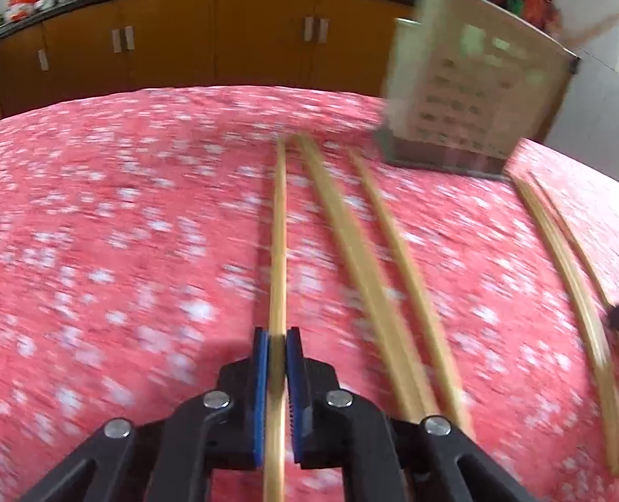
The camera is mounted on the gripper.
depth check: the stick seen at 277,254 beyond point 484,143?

No.

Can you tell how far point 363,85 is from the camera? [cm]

127.3 cm.

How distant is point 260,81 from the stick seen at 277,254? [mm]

1273 mm.

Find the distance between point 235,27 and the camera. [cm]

99.0 cm.

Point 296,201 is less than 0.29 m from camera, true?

Yes.

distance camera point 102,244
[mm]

149 mm.

